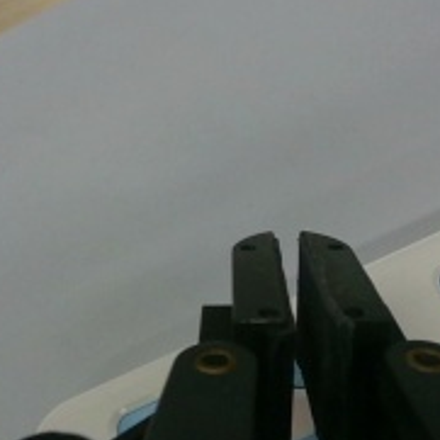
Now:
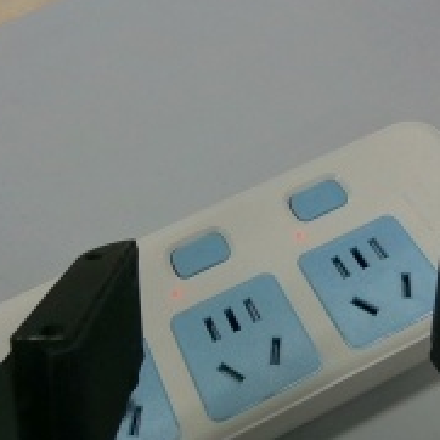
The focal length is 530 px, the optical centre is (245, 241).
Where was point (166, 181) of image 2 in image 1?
[259, 215]
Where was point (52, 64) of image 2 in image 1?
[117, 54]
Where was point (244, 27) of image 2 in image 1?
[352, 4]
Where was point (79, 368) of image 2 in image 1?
on the gripper
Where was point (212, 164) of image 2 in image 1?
[318, 193]
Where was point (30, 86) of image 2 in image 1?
[92, 83]
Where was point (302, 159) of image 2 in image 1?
[437, 190]
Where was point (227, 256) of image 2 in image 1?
hidden
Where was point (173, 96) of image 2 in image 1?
[265, 98]
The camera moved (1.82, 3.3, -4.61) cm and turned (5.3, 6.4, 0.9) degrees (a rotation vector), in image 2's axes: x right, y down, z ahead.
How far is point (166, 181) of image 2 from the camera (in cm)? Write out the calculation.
Match in image 1: (259, 215)
Lens distortion: small
Corrected for the turn = (259, 215) rotated by (-5.3, -6.4, -0.9) degrees = (200, 264)
Parallax in y = 264 - 181 = 83 px
Pixels from centre = 264 - 241 = 23 px
Depth = (focal length · move down - pixels from centre · move ahead) / parallax = (530 · 3.3 - 23 · (-4.61)) / 83 = (1749 - (-106.03)) / 83 = 1855.03 / 83 = 22.3 cm
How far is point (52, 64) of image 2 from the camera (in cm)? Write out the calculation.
Match in image 1: (117, 54)
Lens distortion: small
Corrected for the turn = (117, 54) rotated by (-5.3, -6.4, -0.9) degrees = (54, 105)
Parallax in y = 105 - 64 = 41 px
Pixels from centre = 105 - 241 = -136 px
Depth = (focal length · move down - pixels from centre · move ahead) / parallax = (530 · 3.3 - (-136) · (-4.61)) / 41 = (1749 - 626.96) / 41 = 1122.04 / 41 = 27.4 cm
